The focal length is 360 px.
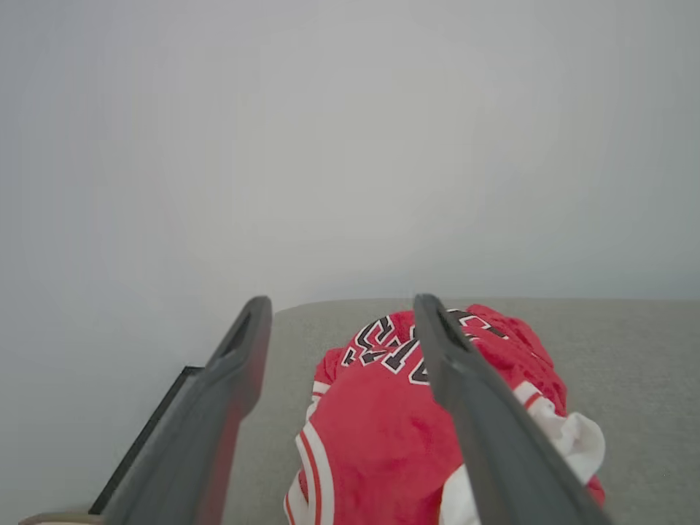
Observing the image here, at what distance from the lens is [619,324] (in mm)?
370

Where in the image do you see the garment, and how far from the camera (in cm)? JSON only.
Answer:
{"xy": [381, 430], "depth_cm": 24.5}

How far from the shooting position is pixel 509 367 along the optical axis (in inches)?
10.25

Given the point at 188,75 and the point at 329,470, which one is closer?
the point at 329,470

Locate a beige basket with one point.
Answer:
(61, 519)

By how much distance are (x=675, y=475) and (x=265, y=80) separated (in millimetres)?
535

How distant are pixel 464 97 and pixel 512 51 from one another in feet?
0.214

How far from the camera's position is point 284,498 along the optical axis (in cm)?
27.5

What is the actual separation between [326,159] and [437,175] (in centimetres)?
15.2

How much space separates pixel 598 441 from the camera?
0.203 metres

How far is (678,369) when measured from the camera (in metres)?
0.315

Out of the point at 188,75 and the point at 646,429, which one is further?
the point at 188,75

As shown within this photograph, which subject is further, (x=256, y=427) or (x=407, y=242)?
(x=407, y=242)

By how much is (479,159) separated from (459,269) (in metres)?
0.175

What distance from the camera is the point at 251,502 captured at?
0.910 feet

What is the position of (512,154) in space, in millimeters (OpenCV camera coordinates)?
(204, -136, 453)

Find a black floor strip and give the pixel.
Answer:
(152, 424)

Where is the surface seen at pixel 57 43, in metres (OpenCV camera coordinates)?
(-0.377, -0.282, 0.433)

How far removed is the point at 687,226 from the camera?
46.9 centimetres

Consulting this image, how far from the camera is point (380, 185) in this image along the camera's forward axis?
1.671 feet
